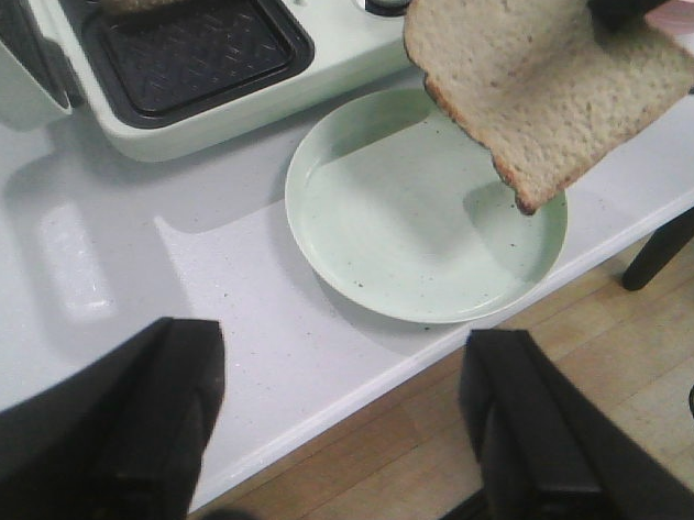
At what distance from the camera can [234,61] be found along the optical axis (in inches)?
14.06

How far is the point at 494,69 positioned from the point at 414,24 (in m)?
0.051

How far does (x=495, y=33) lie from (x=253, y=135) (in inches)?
7.57

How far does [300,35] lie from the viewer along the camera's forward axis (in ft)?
1.196

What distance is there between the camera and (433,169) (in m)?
0.382

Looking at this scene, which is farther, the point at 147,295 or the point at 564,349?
the point at 564,349

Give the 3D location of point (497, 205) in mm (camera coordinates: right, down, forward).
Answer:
(104, -38, 370)

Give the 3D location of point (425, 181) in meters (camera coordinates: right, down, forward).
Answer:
(0.055, -0.055, 0.378)

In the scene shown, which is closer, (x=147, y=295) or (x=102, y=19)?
(x=147, y=295)

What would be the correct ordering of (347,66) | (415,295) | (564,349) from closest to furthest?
(415,295) → (347,66) → (564,349)

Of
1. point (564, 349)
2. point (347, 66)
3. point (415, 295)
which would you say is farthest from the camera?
point (564, 349)

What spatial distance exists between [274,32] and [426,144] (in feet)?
0.436

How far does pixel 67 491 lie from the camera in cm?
7.1

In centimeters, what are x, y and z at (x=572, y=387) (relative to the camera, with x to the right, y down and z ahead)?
(3.7, 2.1, 9.1)

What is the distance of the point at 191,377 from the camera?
9.3cm

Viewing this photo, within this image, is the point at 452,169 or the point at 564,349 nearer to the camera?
the point at 452,169

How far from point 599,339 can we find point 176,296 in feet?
3.502

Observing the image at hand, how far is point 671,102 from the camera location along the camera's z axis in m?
0.254

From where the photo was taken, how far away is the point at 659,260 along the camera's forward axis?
1.083m

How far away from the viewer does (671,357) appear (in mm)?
1163

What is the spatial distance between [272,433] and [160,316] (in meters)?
0.098

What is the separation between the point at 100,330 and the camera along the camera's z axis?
33.0 centimetres

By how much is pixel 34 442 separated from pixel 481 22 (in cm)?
27.8
